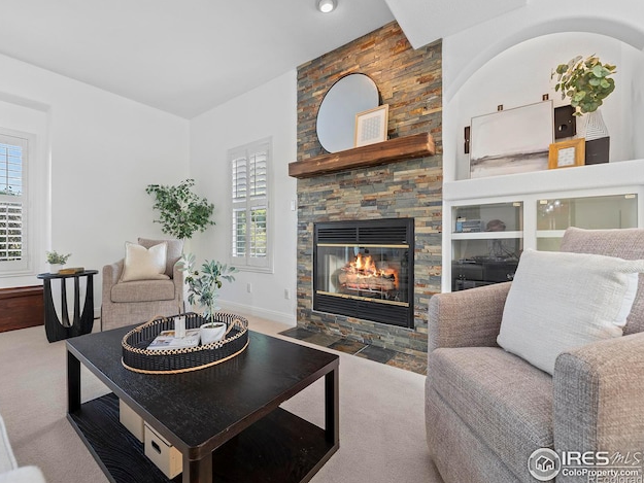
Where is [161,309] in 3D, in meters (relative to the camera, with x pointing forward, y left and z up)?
(3.02, 1.57, -0.66)

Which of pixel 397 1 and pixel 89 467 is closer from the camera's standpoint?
pixel 89 467

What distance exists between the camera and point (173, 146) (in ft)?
15.1

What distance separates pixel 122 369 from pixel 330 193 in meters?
2.25

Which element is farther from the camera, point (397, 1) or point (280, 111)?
point (280, 111)

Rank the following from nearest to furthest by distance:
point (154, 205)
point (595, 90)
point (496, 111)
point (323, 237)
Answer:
1. point (595, 90)
2. point (496, 111)
3. point (323, 237)
4. point (154, 205)

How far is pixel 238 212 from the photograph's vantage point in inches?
160

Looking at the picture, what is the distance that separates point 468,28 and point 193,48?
2529 mm

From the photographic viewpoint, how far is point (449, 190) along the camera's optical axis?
235 centimetres

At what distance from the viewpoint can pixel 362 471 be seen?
122 centimetres

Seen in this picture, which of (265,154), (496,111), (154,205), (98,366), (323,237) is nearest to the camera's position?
(98,366)

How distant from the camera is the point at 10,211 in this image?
348cm

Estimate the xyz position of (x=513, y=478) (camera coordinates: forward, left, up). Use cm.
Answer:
(78, -49, -60)

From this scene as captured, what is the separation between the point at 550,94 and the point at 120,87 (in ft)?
14.8

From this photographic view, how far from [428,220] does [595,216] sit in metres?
1.03

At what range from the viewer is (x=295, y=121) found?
3.36 metres

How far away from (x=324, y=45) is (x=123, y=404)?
3209 mm

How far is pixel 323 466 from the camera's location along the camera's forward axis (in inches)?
48.4

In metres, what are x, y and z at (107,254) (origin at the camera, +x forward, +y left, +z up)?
(3.93, 2.72, -0.17)

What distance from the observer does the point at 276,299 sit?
11.6ft

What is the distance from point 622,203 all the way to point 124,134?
5099mm

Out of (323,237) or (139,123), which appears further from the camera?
(139,123)

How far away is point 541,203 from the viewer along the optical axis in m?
2.06
